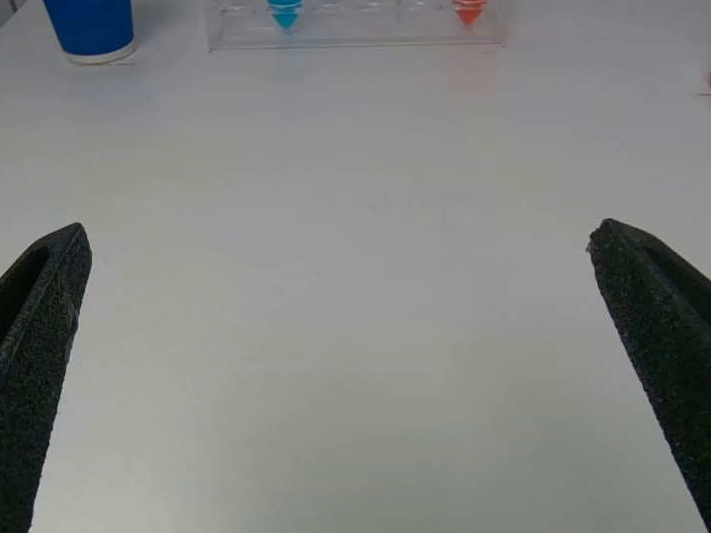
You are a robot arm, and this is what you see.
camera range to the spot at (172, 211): 35.0 cm
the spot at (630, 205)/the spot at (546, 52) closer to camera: the spot at (630, 205)
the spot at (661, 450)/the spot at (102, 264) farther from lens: the spot at (102, 264)
